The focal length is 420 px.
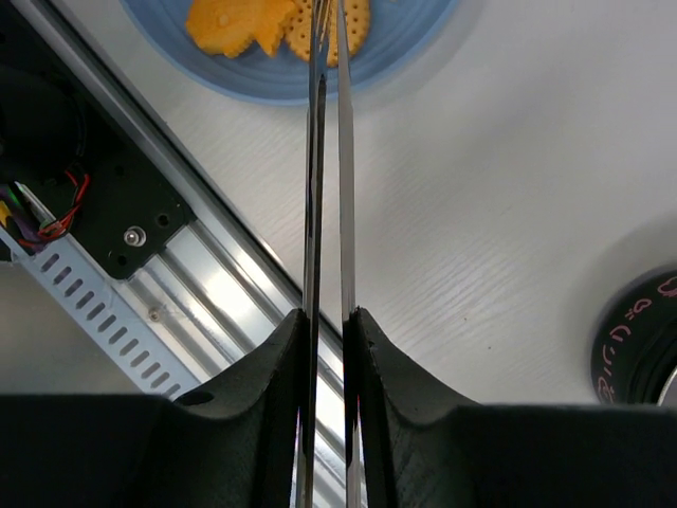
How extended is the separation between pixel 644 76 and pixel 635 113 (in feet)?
0.062

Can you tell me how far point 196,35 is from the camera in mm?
220

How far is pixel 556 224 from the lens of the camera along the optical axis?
0.242 m

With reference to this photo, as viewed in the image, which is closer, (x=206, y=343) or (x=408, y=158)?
(x=408, y=158)

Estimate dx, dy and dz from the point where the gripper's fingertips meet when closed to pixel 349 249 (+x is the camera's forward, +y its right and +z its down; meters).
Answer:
(0.109, 0.011, -0.025)

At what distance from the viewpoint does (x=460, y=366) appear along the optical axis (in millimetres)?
268

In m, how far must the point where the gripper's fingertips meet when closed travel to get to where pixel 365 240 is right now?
0.113

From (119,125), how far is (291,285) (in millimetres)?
144

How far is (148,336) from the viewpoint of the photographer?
0.919 feet

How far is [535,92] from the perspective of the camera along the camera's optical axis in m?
0.228

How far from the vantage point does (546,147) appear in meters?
0.234

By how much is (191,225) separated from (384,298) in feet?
0.427

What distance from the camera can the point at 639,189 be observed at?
23.4cm

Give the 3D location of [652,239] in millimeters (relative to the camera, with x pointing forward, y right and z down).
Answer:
(239, 183, -10)

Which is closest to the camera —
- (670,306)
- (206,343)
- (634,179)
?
(670,306)

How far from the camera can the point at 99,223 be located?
0.258 meters

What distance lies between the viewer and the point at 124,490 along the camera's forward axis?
0.099 ft

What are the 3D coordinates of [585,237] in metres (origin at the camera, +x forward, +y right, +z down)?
(0.242, 0.146, -0.012)

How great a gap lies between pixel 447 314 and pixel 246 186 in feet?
0.488

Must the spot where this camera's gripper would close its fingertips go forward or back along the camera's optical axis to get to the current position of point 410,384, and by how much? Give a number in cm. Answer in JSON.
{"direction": "back", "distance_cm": 6.8}

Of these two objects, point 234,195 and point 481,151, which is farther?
point 234,195

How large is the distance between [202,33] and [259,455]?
0.223 metres

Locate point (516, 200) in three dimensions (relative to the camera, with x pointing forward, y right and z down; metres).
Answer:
(0.242, 0.104, -0.033)

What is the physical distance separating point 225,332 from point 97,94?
0.167 m

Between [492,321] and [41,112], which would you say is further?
[492,321]

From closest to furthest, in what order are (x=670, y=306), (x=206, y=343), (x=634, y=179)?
(x=670, y=306) → (x=634, y=179) → (x=206, y=343)

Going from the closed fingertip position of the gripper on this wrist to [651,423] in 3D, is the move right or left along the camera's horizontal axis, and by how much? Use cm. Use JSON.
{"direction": "right", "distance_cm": 2.8}
